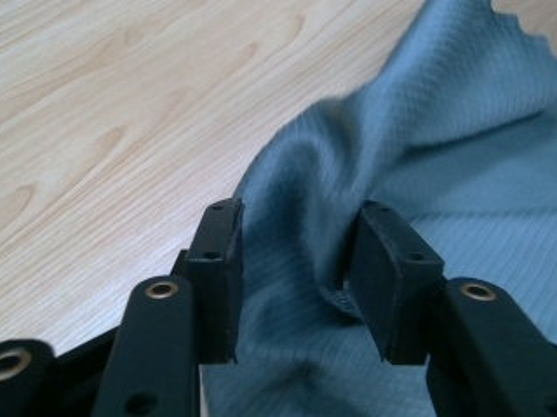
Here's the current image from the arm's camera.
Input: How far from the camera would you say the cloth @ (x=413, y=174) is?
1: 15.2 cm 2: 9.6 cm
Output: 1
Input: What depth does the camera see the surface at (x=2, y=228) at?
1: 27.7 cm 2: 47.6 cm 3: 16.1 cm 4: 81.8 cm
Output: 3
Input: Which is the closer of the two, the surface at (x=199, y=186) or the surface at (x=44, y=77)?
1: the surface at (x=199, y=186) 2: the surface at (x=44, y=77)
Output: 1
